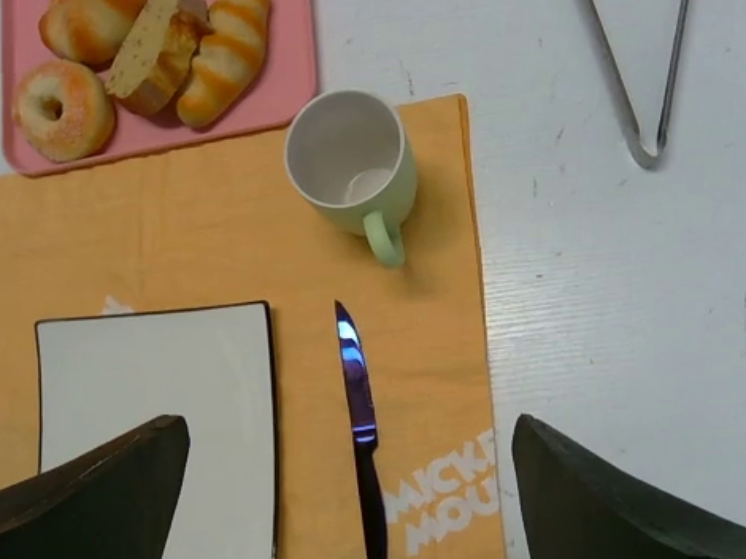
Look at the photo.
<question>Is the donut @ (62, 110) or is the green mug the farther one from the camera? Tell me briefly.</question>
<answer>I think the donut.</answer>
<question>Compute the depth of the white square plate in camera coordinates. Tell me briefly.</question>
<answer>I'd estimate 51.5cm.</answer>
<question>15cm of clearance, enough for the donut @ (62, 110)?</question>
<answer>yes</answer>
